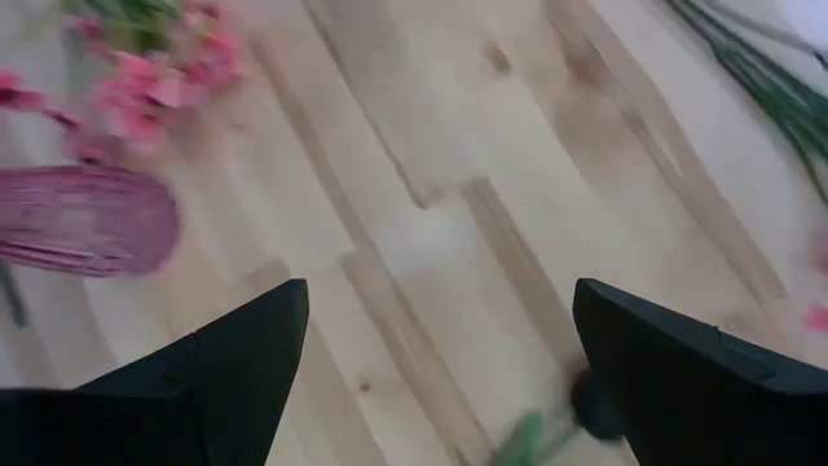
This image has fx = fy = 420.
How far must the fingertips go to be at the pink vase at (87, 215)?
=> 8.4 inches
